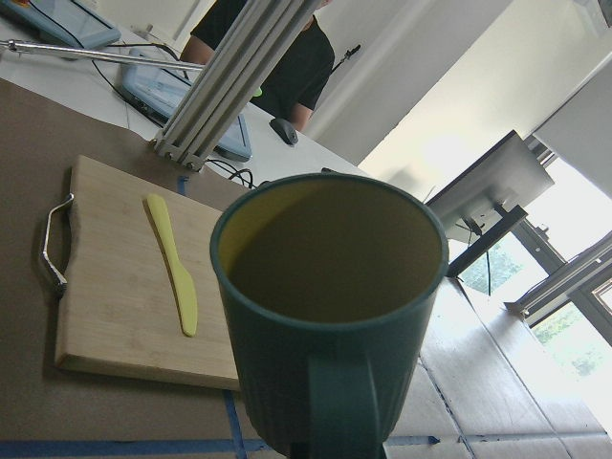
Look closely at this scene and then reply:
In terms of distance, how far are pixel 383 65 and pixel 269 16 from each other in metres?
2.19

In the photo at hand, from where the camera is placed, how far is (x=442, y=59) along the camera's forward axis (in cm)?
232.6

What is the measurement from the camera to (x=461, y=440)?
61.1 cm

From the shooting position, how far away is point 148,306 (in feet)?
1.24

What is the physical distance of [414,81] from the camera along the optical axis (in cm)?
241.1

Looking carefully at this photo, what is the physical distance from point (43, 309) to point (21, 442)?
0.10 m

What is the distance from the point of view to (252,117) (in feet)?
4.29

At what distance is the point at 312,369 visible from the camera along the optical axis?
0.375ft

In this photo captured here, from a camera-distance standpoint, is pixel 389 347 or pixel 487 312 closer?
pixel 389 347

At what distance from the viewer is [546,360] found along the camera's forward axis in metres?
1.23

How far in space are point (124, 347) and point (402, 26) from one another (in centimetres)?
253.7

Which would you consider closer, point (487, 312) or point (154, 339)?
point (154, 339)

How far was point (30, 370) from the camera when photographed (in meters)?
0.29

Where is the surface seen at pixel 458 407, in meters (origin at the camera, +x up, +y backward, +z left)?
(-0.266, -0.672, -0.230)

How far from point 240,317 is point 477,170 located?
1.04 meters

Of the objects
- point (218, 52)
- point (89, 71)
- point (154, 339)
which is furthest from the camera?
point (89, 71)

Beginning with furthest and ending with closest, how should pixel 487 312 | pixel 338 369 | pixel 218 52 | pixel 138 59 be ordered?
1. pixel 487 312
2. pixel 138 59
3. pixel 218 52
4. pixel 338 369

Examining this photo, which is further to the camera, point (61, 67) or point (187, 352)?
point (61, 67)

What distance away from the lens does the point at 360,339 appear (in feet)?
0.38

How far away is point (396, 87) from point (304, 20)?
2.10m

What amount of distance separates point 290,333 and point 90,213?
347 millimetres

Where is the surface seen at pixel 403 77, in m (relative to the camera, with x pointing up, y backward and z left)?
(0.849, -2.448, -0.531)

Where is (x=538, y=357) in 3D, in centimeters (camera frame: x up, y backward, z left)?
(-33.8, -120.0, -62.8)
